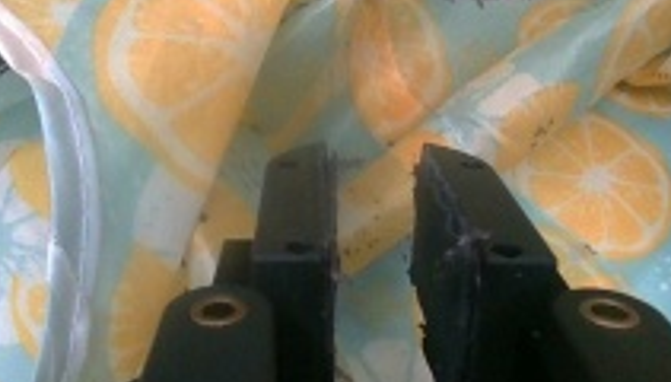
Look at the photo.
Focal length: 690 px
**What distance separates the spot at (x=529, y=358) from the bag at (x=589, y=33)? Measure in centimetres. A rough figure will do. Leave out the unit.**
13

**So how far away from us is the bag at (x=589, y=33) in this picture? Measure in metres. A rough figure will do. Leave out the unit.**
0.18

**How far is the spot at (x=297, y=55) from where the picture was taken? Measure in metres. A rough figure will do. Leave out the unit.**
0.13

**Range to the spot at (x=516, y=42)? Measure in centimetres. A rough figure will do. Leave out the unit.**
20

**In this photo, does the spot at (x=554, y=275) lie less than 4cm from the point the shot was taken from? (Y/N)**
N

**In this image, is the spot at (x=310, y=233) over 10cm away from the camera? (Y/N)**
N

